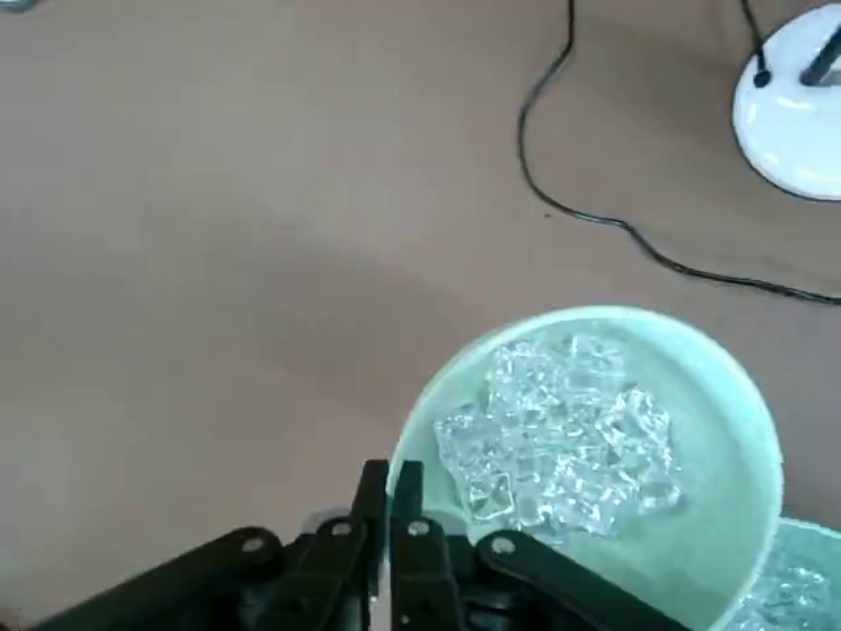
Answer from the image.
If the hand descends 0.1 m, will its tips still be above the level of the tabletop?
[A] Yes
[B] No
A
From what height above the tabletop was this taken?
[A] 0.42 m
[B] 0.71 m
A
